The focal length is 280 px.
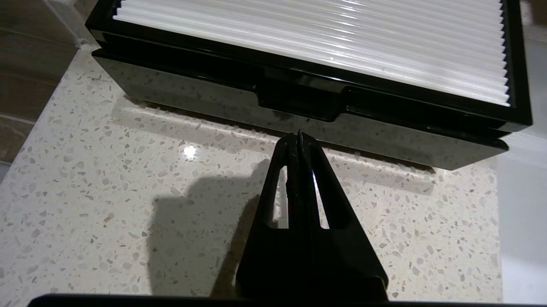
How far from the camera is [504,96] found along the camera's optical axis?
0.138 meters

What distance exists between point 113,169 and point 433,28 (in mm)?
205

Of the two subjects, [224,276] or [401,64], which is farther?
[224,276]

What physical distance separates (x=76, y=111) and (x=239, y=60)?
131mm

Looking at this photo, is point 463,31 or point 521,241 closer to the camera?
point 463,31

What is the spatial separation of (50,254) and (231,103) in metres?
0.136

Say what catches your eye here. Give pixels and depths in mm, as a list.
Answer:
- box [171,85]: 153 mm

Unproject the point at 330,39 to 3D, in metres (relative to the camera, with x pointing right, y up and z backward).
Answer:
(0.028, 0.060, -0.139)

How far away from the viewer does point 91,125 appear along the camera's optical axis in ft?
0.606

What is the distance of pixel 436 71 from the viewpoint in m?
0.139

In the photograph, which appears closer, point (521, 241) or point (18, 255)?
point (18, 255)

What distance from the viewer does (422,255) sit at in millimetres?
177

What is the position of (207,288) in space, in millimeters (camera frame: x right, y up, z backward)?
(-38, -75, -160)

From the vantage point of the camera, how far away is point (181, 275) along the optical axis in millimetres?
161

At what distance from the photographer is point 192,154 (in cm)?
18.4

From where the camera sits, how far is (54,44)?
20.6 centimetres

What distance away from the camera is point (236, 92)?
144 millimetres

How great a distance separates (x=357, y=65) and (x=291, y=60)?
3.3 cm
